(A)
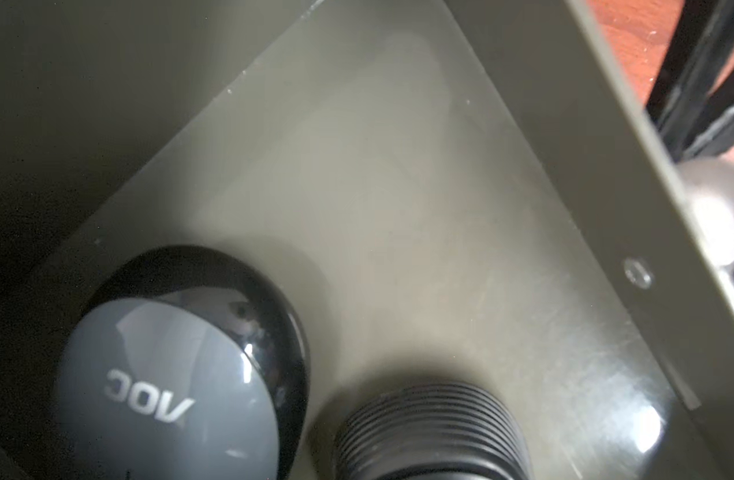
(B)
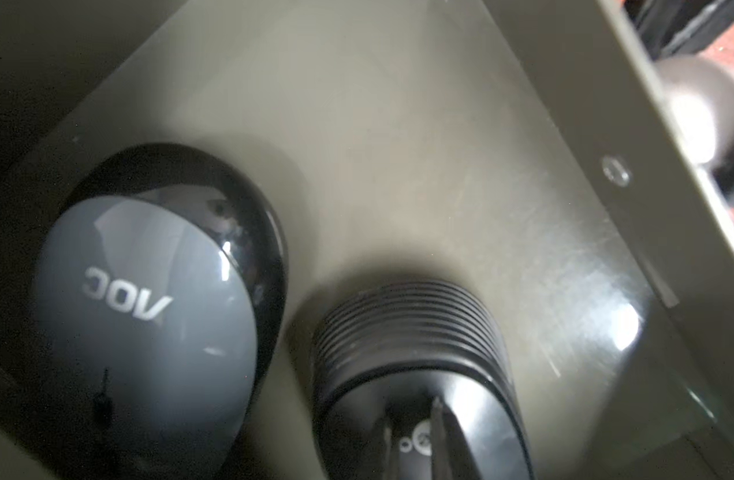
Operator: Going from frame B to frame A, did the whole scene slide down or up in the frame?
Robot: down
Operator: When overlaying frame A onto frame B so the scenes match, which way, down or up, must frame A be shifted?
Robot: up
